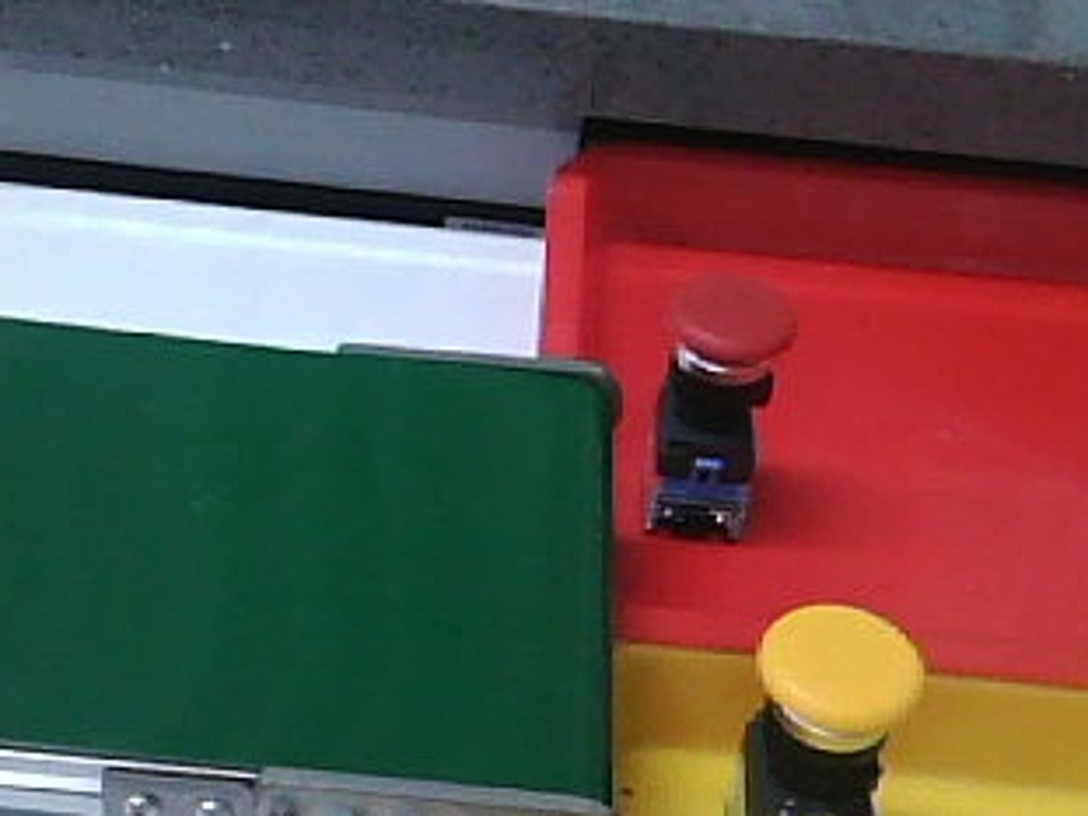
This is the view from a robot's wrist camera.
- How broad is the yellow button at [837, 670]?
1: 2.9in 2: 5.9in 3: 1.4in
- 3
